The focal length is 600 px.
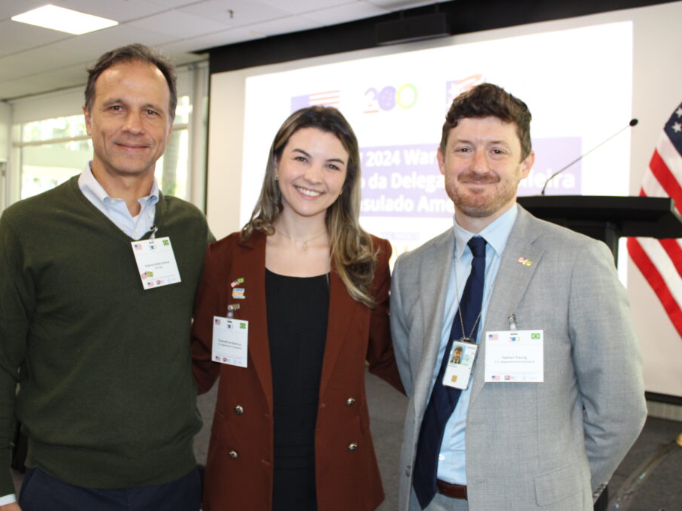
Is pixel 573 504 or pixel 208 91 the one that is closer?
pixel 573 504

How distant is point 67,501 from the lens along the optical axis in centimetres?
151

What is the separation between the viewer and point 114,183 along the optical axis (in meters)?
1.66

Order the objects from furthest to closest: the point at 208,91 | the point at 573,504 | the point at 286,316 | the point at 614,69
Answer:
the point at 208,91 > the point at 614,69 > the point at 286,316 > the point at 573,504

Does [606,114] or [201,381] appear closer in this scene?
[201,381]

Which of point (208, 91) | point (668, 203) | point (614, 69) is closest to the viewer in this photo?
point (668, 203)

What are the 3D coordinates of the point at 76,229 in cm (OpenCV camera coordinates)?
(-69, -7, 155)

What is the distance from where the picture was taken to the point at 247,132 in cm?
794

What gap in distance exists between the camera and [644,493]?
12.1ft

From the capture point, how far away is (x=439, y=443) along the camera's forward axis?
1.51m

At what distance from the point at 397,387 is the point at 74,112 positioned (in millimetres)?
11248

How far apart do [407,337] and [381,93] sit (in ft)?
16.7

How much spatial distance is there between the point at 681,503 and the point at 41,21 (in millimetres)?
7970

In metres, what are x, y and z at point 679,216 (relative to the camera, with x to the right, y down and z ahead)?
(1.26, -0.14, 2.27)

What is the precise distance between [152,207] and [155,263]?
216 mm

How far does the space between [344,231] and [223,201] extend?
6657mm

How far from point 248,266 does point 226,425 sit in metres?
0.46

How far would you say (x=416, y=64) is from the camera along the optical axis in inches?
248

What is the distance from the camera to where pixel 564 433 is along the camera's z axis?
1.48m

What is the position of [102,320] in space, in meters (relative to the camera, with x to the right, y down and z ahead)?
(-0.62, 0.17, 1.53)

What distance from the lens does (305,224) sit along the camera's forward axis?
1911mm

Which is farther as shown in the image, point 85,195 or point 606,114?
point 606,114

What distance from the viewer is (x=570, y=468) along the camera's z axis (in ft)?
4.83
